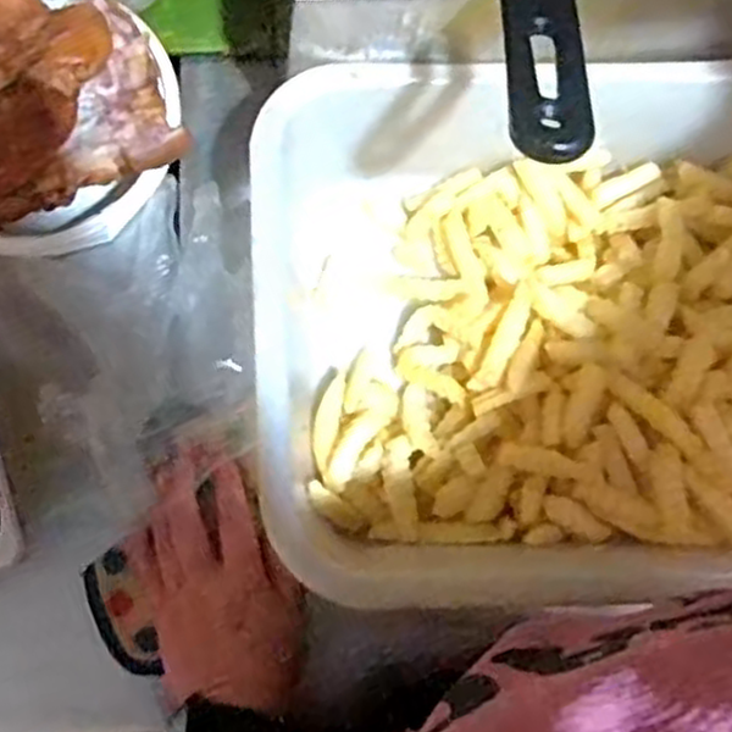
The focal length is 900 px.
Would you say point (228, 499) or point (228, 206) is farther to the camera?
point (228, 206)

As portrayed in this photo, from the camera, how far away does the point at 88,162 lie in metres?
0.456

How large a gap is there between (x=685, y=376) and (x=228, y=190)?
0.970 ft

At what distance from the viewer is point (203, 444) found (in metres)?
0.517

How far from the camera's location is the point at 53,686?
538mm

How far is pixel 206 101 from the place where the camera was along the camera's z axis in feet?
1.989

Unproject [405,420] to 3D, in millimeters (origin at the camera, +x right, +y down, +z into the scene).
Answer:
(21, 32, 548)

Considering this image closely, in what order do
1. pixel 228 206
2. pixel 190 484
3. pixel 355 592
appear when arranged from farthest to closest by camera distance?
pixel 228 206
pixel 190 484
pixel 355 592

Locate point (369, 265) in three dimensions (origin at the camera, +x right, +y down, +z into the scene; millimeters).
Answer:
(0, -66, 586)

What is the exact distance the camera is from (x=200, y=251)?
0.540 m

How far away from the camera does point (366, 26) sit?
50.9 cm

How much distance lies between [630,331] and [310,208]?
0.682 feet

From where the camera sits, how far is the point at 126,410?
516 mm

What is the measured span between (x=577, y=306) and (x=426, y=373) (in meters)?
0.096

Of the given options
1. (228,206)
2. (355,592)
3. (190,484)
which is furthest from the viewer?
(228,206)

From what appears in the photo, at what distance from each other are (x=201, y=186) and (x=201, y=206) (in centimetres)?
2.0

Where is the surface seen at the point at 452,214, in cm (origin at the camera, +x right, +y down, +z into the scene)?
(5.3, -9.9, 58.5)

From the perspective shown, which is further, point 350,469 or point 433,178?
point 433,178

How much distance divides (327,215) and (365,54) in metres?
0.111

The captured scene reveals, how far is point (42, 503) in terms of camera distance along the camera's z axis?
546 millimetres

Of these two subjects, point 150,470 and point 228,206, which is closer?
point 150,470

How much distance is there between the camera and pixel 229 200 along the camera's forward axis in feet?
1.870

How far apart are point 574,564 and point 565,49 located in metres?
0.262
